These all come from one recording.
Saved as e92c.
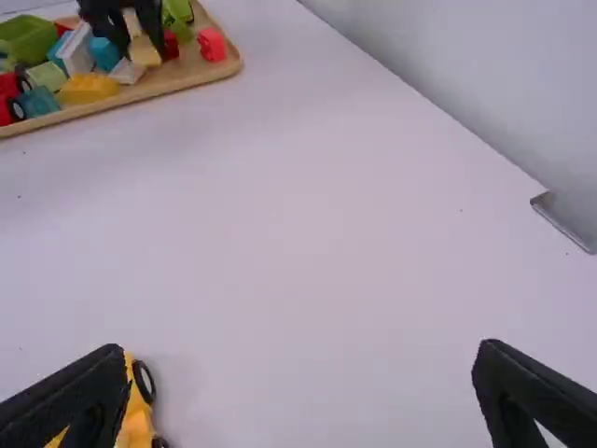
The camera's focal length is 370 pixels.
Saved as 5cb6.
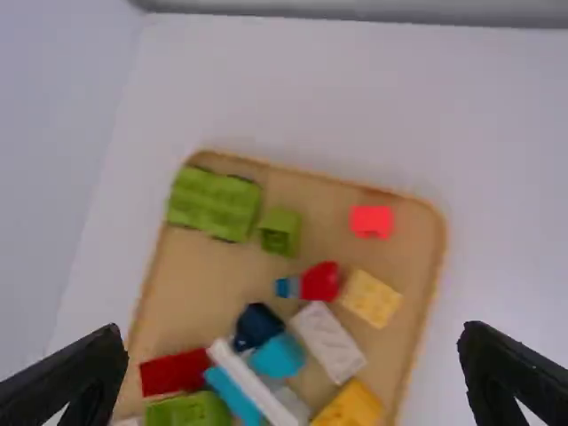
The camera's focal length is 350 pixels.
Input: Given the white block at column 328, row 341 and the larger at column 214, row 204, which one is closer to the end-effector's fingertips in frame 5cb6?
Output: white block
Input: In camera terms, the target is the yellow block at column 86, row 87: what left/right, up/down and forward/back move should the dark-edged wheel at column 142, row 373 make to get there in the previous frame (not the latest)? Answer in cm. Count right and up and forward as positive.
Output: -15.0, 25.0, 19.6
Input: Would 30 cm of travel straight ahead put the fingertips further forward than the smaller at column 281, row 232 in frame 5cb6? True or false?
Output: true
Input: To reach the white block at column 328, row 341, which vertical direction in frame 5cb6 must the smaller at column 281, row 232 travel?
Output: down
